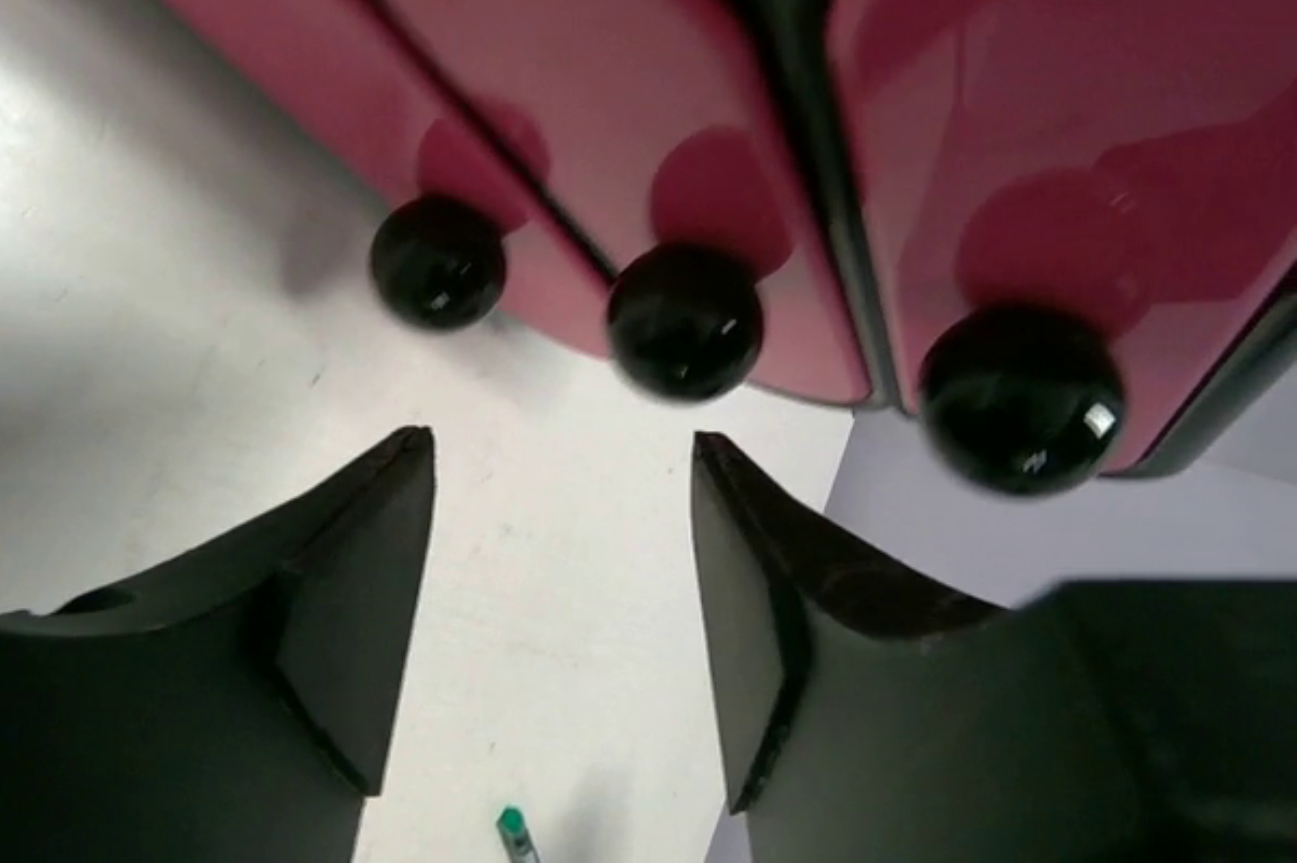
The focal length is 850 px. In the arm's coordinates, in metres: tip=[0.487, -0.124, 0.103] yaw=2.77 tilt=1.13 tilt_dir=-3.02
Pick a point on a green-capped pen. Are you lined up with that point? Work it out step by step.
Green-capped pen: at (512, 829)
Spot straight below the gripper: (223, 347)
Error right in the picture ≈ 0.091 m
Error up in the picture ≈ -0.274 m
Picture right, in the arm's axes = (cos(yaw), sin(yaw)) = (cos(2.77), sin(2.77)) = (-0.932, 0.363)
Picture up, in the arm's axes = (-sin(yaw), cos(yaw)) = (-0.363, -0.932)
Move = error right × picture right + error up × picture up = 0.091 × (-0.932, 0.363) + (-0.274) × (-0.363, -0.932) = (0.015, 0.288) m
New position = tip + move = (0.487, -0.124) + (0.015, 0.288) = (0.502, 0.164) m
Distance to move = √(0.015² + 0.288²) = 0.288 m
Lined up (within 0.02 m)? 0.288 ≥ 0.02, so no
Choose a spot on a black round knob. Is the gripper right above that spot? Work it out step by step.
Black round knob: at (1021, 389)
Spot straight below the gripper: (223, 347)
Error right in the picture ≈ 0.019 m
Error up in the picture ≈ 0.020 m (measured in the arm's xy plane; from this camera angle, the point appears below the landing spot)
Picture right, in the arm's axes = (cos(yaw), sin(yaw)) = (cos(2.77), sin(2.77)) = (-0.932, 0.363)
Picture up, in the arm's axes = (-sin(yaw), cos(yaw)) = (-0.363, -0.932)
Move = error right × picture right + error up × picture up = 0.019 × (-0.932, 0.363) + 0.020 × (-0.363, -0.932) = (-0.025, -0.012) m
New position = tip + move = (0.487, -0.124) + (-0.025, -0.012) = (0.462, -0.136) m
Distance to move = √((-0.025)² + (-0.012)²) = 0.028 m
Lined up (within 0.02 m)? 0.028 ≥ 0.02, so no
